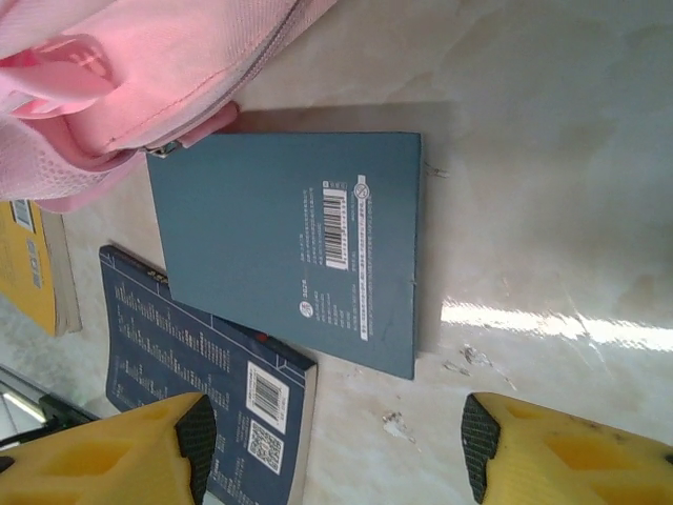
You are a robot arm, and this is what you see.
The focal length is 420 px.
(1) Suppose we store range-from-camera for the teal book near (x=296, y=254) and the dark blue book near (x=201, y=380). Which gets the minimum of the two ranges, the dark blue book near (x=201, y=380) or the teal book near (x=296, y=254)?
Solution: the teal book
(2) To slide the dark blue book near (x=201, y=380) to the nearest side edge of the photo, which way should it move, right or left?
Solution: left
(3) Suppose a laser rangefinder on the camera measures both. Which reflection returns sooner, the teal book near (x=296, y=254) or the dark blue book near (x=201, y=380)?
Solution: the teal book
